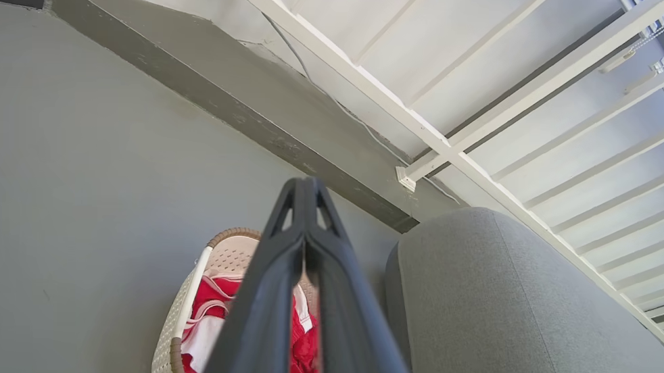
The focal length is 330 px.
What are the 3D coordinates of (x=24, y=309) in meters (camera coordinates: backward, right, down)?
(-0.340, -0.357, 0.146)

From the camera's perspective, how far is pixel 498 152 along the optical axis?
47.45 inches

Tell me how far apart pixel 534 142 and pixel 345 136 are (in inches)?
26.02

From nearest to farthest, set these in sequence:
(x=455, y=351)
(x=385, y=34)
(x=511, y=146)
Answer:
(x=455, y=351), (x=385, y=34), (x=511, y=146)

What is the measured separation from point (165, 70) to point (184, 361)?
0.557 m

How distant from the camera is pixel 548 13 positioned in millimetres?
927

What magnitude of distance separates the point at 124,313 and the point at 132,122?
0.346m

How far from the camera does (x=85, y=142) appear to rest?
49.1cm

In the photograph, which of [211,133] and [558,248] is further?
[558,248]

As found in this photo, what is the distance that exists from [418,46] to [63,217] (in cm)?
97.3

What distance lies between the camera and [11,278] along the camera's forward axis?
34.4cm

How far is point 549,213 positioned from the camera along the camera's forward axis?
4.050 feet

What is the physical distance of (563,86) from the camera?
1.027 meters

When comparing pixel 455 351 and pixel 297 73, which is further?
pixel 297 73

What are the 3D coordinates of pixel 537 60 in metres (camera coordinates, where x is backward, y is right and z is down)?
(-1.024, 0.609, -0.375)

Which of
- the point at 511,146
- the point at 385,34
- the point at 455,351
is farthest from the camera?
the point at 511,146

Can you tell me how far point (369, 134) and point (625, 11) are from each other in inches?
26.99

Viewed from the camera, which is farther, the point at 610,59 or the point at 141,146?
the point at 610,59

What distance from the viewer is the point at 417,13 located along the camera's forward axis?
3.065ft

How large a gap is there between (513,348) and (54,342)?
1.974 ft

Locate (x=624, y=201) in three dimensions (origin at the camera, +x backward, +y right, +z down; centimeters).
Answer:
(-113.1, 92.8, 4.6)

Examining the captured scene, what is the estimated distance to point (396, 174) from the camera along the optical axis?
3.502 ft

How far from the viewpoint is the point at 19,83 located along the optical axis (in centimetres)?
45.6
